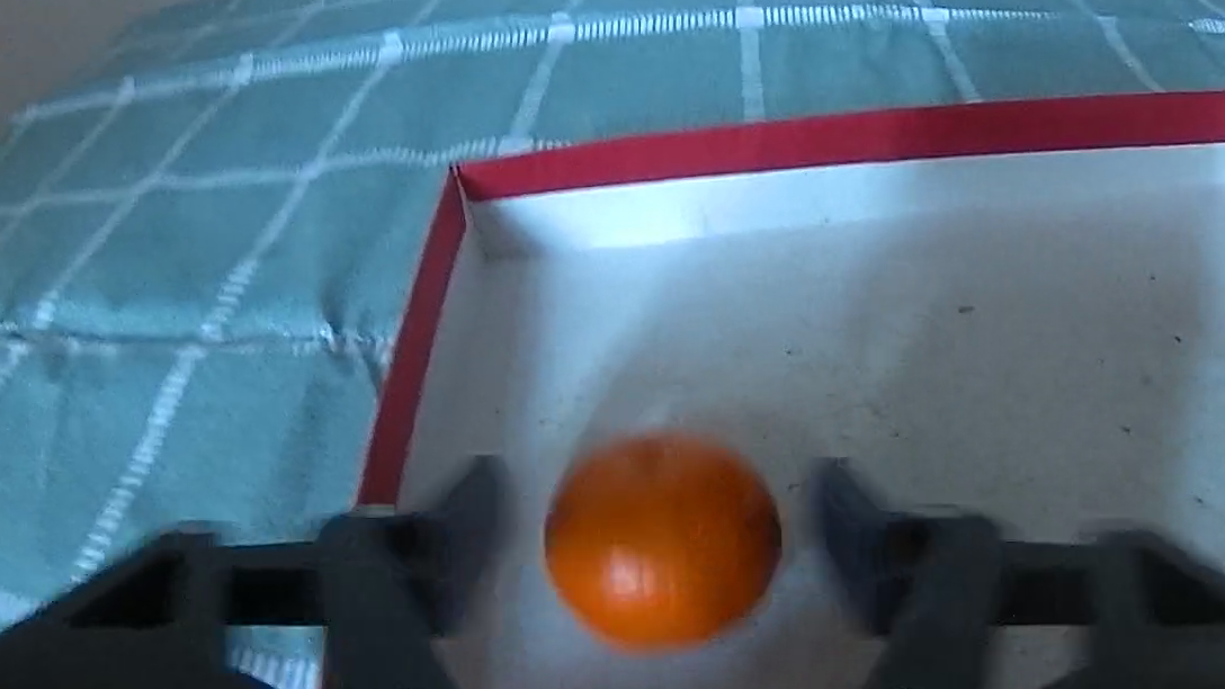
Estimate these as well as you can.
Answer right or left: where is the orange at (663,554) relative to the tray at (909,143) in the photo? left
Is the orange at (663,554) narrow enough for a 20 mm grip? no
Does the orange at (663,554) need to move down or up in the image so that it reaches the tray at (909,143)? up
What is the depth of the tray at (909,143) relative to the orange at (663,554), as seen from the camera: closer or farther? farther
